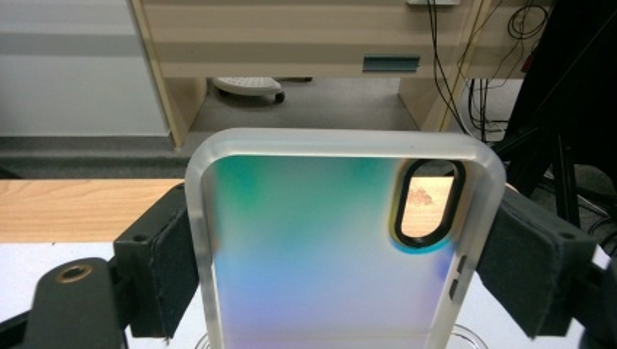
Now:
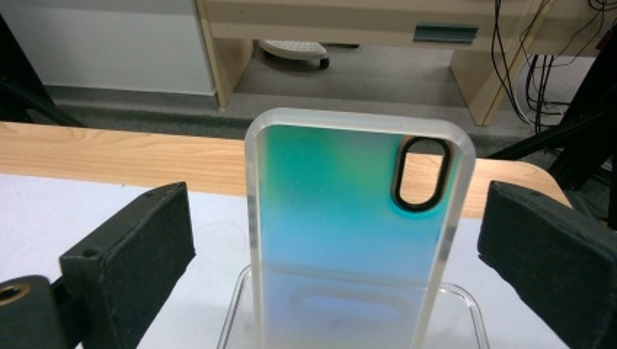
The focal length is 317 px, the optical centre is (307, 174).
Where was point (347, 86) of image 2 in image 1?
[304, 118]
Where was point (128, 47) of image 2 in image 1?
[71, 91]
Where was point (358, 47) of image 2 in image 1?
[311, 80]
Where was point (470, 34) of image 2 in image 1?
[414, 63]
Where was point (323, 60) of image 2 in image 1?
[278, 94]
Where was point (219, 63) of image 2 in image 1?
[171, 102]
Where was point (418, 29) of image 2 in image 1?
[366, 61]
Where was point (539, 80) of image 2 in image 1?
[478, 101]
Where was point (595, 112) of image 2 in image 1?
[531, 127]
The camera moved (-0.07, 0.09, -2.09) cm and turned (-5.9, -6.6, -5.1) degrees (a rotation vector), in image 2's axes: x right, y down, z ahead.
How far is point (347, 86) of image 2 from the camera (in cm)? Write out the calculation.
Match in image 1: (304, 118)
Lens distortion: small
Without the rotation = (304, 118) rotated by (5.9, 6.6, 5.1) degrees = (348, 85)
Disparity in x = 348 - 347 = 1 px, too small to triangulate
Depth ≈ 164.0 cm
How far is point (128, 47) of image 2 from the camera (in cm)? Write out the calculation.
Match in image 1: (71, 91)
Lens distortion: small
Without the rotation = (71, 91) rotated by (5.9, 6.6, 5.1) degrees = (126, 44)
Disparity in y = 44 - 47 = -3 px, too small to triangulate
Depth ≈ 129.9 cm
